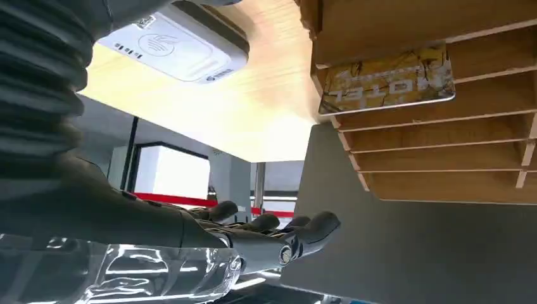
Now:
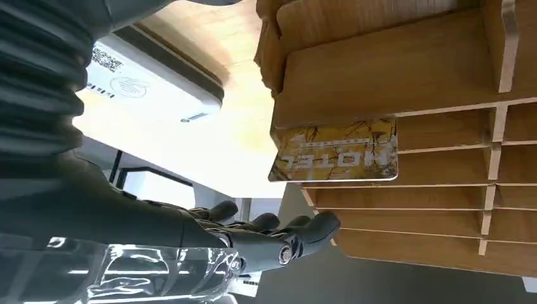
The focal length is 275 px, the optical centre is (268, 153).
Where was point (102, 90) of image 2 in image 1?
[130, 51]
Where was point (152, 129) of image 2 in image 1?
[174, 93]
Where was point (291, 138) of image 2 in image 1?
[336, 75]
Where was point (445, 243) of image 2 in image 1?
[481, 180]
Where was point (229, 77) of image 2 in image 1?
[254, 28]
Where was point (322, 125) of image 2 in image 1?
[367, 59]
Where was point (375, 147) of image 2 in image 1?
[427, 73]
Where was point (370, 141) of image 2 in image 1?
[421, 68]
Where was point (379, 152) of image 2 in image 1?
[432, 76]
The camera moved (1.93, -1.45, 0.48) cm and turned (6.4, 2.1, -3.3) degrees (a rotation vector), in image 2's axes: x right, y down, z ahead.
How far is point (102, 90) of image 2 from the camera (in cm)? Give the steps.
Same point in image 1: (130, 51)
Lens distortion: small
Corrected for the turn = (130, 51) rotated by (-6.4, -2.1, 3.3) degrees = (128, 75)
Disparity in x = 128 - 102 = 26 px
Pixels from centre = 128 - 268 = -140 px
Depth = (focal length * move right - pixels from centre * move ahead) / disparity = (275 * 1.93 - (-140) * 0.48) / 26 = (530.75 - (-67.2)) / 26 = 597.95 / 26 = 23.0 cm
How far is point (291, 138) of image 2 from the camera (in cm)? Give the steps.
Same point in image 1: (336, 75)
Lens distortion: small
Corrected for the turn = (336, 75) rotated by (-6.4, -2.1, 3.3) degrees = (327, 111)
Disparity in x = 327 - 291 = 36 px
Pixels from centre = 327 - 268 = 59 px
Depth = (focal length * move right - pixels from centre * move ahead) / disparity = (275 * 1.93 - 59 * 0.48) / 36 = (530.75 - 28.32) / 36 = 502.43 / 36 = 14.0 cm
